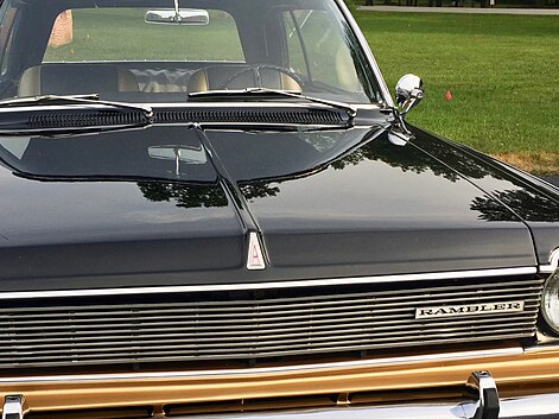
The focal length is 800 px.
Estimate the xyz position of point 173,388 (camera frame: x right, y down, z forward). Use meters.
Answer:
(-0.27, 0.45, 1.99)

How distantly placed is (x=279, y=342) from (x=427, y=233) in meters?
0.48

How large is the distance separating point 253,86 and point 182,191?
1.31 metres

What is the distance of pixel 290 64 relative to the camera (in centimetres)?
368

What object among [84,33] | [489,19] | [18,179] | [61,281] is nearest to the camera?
[61,281]

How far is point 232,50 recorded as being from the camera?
3.83 m

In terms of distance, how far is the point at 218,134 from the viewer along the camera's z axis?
2860 mm

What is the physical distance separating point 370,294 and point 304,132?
3.47 feet

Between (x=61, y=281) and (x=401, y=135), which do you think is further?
(x=401, y=135)

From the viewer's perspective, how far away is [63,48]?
11.8 ft

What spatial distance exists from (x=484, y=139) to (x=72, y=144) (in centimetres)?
755

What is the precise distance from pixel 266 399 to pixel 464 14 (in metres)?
45.1

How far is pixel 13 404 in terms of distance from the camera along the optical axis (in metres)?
1.90

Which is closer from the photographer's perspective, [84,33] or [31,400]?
[31,400]

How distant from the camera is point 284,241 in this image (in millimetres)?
1995

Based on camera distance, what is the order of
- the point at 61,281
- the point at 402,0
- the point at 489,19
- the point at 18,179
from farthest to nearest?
1. the point at 402,0
2. the point at 489,19
3. the point at 18,179
4. the point at 61,281

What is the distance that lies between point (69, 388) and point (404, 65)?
691 inches

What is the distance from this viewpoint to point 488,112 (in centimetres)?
1182

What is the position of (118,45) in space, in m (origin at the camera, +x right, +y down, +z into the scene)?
(-0.84, -0.85, 4.14)

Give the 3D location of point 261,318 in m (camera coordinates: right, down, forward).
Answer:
(-0.04, 0.27, 1.99)

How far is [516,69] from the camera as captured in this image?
1804cm

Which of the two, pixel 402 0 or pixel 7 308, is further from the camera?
pixel 402 0

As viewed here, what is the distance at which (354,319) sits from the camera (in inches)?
81.3
